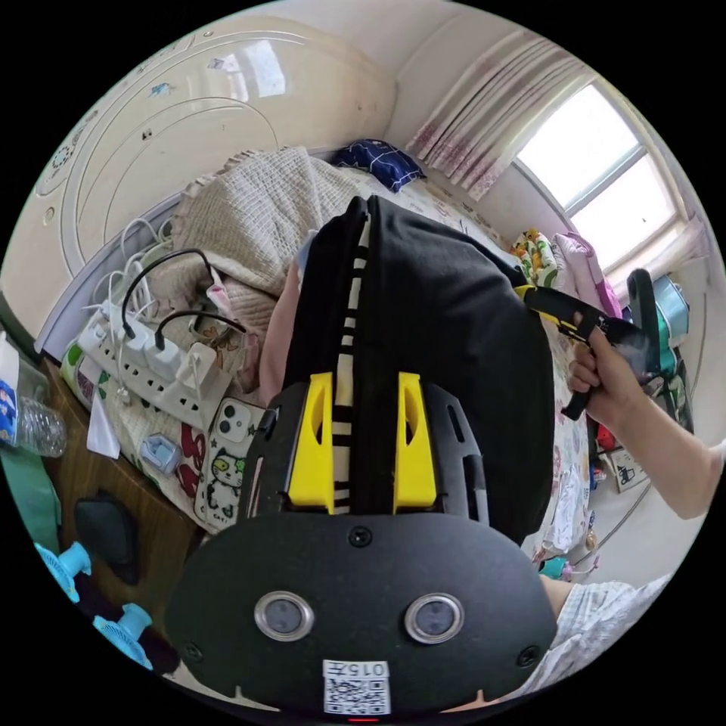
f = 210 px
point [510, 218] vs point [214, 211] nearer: point [214, 211]
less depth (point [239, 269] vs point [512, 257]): point [239, 269]
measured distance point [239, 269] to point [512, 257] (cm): 222
